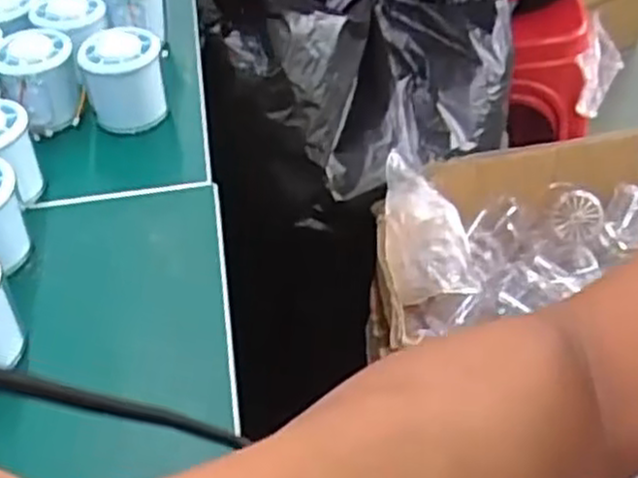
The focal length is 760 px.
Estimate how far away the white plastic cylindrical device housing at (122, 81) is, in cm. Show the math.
Edge pixels: (124, 26), (124, 135)
Physical size ≈ 7.8 cm
Size in the image = 135 - 26 = 109 px
Depth = focal length · physical size / size in the image = 760 · 7.8 / 109 = 54.4 cm
